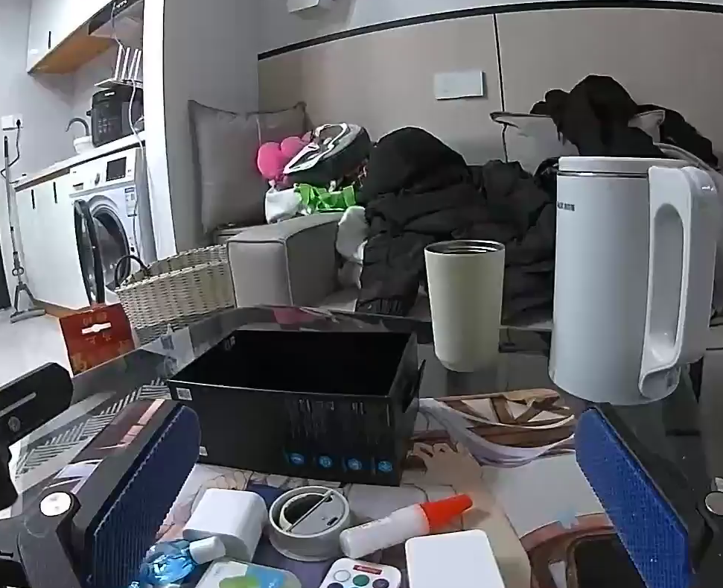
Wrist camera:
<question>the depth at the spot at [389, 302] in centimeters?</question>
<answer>Its depth is about 89 cm.</answer>
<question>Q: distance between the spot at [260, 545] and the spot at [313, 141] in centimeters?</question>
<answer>About 148 cm apart.</answer>
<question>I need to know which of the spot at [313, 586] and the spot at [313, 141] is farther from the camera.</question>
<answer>It would be the spot at [313, 141].</answer>
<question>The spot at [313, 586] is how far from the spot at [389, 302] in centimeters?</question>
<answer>About 69 cm, straight-line.</answer>
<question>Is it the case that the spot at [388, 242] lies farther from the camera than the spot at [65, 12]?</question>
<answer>no</answer>
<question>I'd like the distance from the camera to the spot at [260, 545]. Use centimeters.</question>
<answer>25 cm, roughly.</answer>
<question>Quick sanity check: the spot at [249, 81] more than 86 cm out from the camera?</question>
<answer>yes</answer>
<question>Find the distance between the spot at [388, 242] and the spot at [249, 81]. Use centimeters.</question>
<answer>Around 116 cm.</answer>
